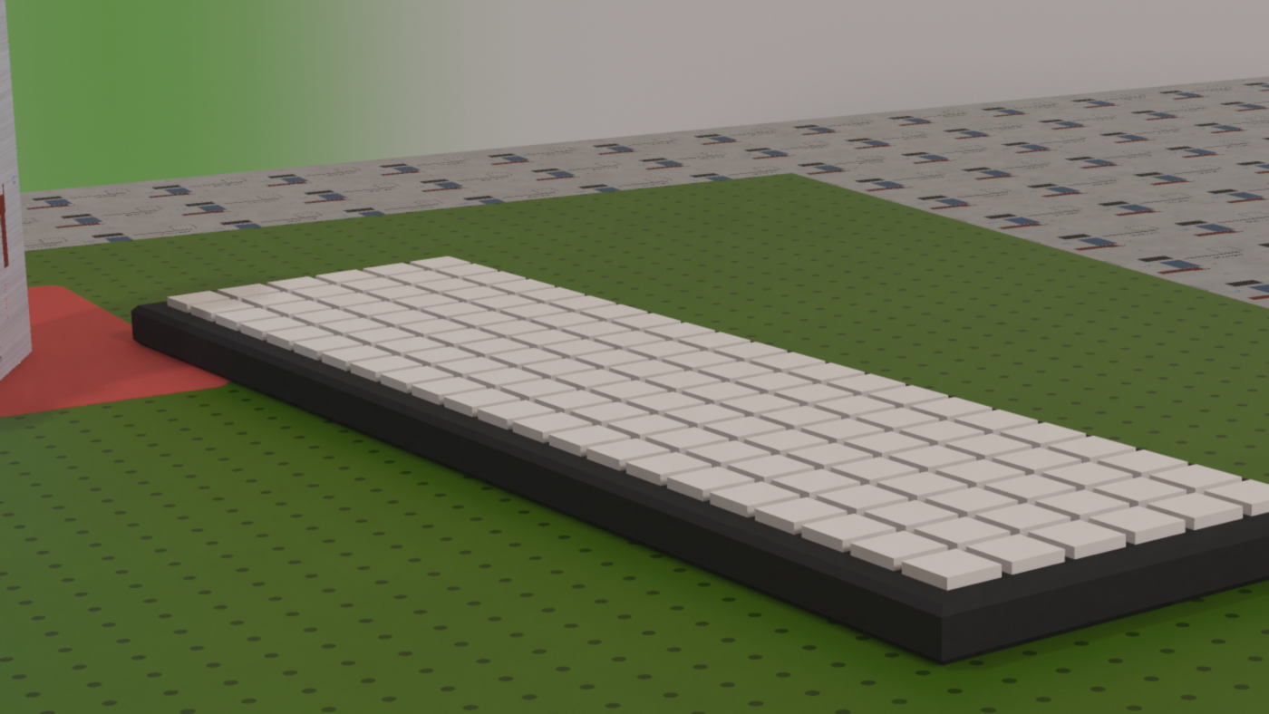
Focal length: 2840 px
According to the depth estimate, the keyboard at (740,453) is 0.745 metres from the camera.
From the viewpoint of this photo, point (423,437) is 0.811 metres away.
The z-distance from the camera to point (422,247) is 1.145 metres.
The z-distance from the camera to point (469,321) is 0.919 metres.
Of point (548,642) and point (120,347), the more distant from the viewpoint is point (120,347).
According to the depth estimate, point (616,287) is 1.054 metres from the camera.
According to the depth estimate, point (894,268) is 1.075 metres from the camera.
